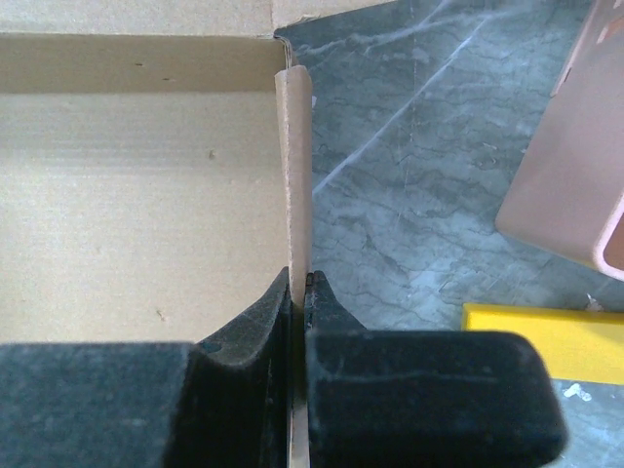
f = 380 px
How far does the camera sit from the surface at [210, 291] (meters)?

0.181 meters.

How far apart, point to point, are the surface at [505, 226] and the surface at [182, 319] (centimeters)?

15.5 centimeters.

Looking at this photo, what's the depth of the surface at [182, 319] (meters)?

0.186 meters.

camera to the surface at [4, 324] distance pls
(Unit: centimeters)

19.3 centimeters.

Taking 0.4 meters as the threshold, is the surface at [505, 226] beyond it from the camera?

Nope.

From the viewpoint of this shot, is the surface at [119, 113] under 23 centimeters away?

Yep.

